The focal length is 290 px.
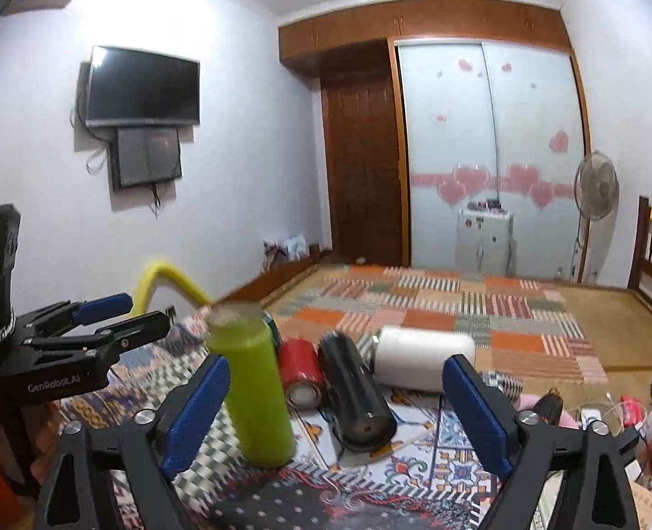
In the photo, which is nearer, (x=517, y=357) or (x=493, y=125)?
(x=517, y=357)

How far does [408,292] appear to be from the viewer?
1.17 metres

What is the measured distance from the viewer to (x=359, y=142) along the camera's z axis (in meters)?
2.74

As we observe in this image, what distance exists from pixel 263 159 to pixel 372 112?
4.150 feet

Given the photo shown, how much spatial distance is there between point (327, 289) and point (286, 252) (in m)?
0.93

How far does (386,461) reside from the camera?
25.4 cm

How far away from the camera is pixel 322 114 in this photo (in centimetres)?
280.5

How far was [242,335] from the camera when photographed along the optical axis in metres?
0.22

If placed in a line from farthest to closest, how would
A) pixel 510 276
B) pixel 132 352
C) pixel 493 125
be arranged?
pixel 510 276 > pixel 493 125 > pixel 132 352

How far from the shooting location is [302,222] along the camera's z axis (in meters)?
2.79

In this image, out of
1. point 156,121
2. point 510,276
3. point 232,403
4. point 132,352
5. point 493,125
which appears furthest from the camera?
point 510,276

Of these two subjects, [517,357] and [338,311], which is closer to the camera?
[517,357]

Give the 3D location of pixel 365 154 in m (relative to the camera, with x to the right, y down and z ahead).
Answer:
(0.400, -1.131, 2.758)

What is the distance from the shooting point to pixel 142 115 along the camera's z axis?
1050 millimetres

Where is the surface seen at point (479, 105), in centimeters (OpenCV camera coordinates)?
(112.6, -121.7, 167.4)

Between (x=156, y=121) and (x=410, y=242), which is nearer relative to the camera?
(x=156, y=121)

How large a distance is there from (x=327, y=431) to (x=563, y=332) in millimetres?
908

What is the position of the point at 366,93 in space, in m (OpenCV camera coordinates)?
(0.398, -1.771, 2.547)

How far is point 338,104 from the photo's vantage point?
8.903 ft

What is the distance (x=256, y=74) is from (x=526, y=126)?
2128 mm

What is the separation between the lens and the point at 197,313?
2.878 feet

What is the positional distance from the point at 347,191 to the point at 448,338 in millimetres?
2766

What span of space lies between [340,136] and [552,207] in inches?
84.97
